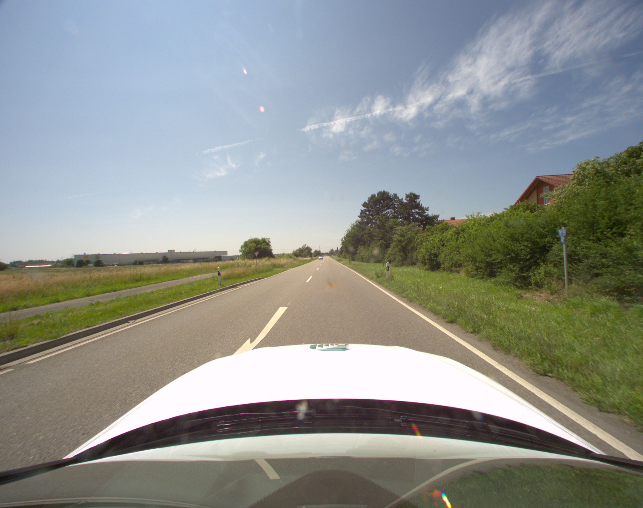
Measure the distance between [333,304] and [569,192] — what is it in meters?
10.4

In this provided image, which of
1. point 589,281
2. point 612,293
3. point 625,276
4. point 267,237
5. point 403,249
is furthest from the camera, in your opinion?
point 267,237

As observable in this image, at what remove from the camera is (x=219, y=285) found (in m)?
13.2

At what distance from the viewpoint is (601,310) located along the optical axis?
5.29 m

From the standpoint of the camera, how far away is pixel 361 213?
5250 centimetres

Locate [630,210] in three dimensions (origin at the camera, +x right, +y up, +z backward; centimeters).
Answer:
(748, 102, -592)

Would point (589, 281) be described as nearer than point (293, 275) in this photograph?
Yes

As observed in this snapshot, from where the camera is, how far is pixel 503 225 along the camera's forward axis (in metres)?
10.7

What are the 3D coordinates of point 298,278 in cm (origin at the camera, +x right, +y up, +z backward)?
(-190, -175, -1653)

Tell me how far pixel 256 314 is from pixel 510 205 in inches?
695

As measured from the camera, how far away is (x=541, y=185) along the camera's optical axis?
28226 millimetres

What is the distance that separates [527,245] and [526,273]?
105 cm

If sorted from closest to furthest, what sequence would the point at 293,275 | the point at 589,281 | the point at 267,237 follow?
the point at 589,281 → the point at 293,275 → the point at 267,237

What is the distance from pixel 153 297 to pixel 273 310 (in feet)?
18.9

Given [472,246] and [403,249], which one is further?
[403,249]

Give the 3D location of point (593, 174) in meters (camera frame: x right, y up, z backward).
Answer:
(9.89, 2.86, -8.91)

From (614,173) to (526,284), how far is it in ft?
13.9

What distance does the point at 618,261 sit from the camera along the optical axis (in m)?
5.65

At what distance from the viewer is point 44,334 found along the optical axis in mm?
5000

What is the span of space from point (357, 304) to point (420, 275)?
1025 cm

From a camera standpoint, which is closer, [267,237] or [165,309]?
[165,309]

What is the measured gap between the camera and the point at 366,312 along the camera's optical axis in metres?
6.38

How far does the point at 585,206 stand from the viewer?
23.0 feet
